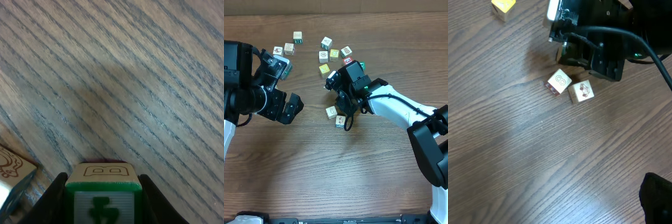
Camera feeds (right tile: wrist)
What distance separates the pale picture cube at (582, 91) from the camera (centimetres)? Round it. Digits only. 34
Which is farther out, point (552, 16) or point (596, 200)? point (596, 200)
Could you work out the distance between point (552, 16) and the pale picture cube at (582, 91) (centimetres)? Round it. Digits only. 15
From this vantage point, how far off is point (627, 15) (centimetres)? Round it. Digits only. 24
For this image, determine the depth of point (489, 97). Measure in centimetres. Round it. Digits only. 33
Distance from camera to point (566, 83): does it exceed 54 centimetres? No.
